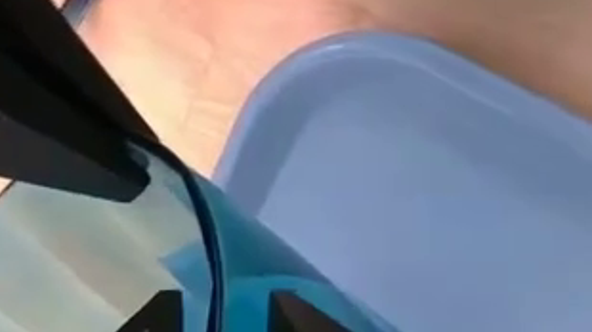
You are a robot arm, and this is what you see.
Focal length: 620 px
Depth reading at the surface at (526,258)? 242 millimeters
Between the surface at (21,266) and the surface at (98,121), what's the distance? 47 millimeters
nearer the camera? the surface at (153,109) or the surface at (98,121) the surface at (98,121)
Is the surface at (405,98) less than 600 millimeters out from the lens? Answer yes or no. yes
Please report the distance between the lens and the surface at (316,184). 284 millimeters
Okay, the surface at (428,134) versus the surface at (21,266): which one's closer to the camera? the surface at (21,266)
